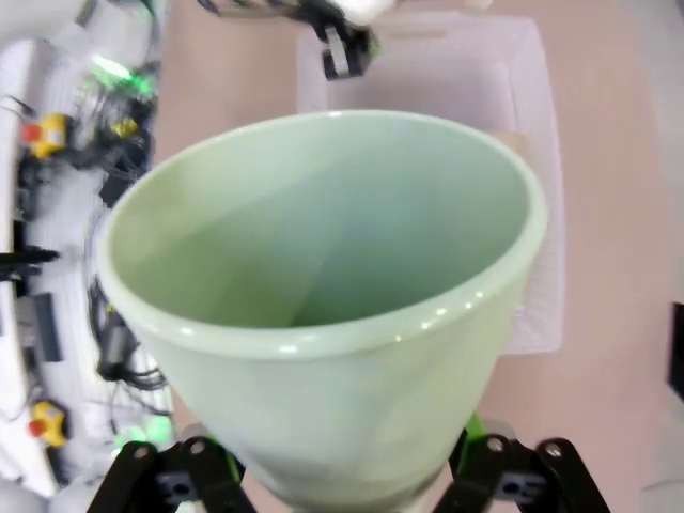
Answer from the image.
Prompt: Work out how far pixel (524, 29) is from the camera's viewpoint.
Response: That's 262 mm.

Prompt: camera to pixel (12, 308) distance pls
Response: Approximately 608 mm.

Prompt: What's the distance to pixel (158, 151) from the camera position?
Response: That's 422 mm.

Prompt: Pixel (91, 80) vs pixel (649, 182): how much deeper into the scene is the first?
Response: About 220 mm.

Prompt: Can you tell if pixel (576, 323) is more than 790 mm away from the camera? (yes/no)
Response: No

